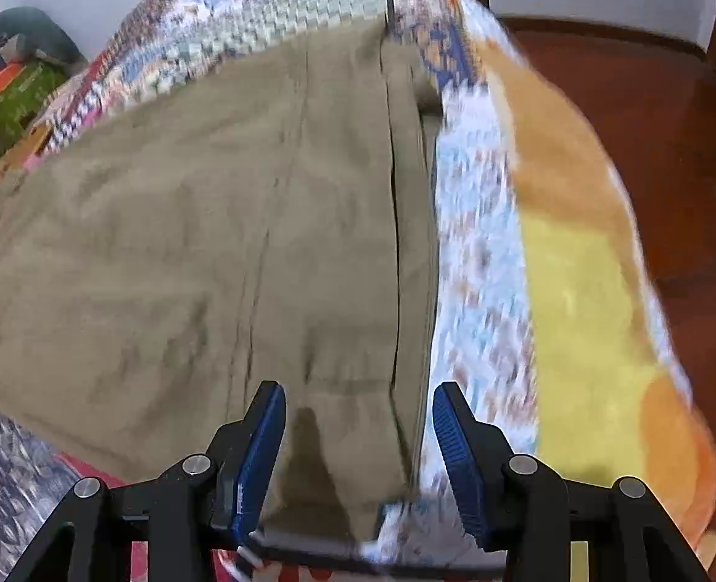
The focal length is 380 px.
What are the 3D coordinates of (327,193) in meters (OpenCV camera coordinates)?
(-0.016, -0.050, 0.193)

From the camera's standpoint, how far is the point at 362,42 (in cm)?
23.9

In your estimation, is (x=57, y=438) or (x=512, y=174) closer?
(x=57, y=438)

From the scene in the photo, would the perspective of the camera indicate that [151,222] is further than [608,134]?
No

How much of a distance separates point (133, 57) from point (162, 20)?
0.10m

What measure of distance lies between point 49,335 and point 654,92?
5.772 feet

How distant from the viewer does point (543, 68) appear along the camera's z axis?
1138 millimetres

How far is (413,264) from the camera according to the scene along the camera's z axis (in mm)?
167

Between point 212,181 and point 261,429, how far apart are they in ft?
0.55

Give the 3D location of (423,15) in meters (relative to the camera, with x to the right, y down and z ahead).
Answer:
(0.063, -0.265, 0.292)

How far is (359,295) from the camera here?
0.521 feet

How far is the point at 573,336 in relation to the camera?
0.494 feet

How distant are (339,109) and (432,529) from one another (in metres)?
0.23

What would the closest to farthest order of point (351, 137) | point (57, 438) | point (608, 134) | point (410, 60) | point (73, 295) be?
point (57, 438) → point (73, 295) → point (351, 137) → point (410, 60) → point (608, 134)

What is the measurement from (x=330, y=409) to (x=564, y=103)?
0.28m

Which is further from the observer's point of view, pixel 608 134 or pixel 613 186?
pixel 608 134

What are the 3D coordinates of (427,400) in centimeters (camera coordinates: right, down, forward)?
(2.7, 4.2, 14.1)

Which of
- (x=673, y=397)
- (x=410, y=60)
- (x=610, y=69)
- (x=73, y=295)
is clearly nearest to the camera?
(x=673, y=397)

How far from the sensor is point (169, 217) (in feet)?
0.62

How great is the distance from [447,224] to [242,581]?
0.587 feet

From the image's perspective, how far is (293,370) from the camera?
14.6cm

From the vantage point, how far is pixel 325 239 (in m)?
0.18

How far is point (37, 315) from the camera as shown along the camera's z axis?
5.86 inches
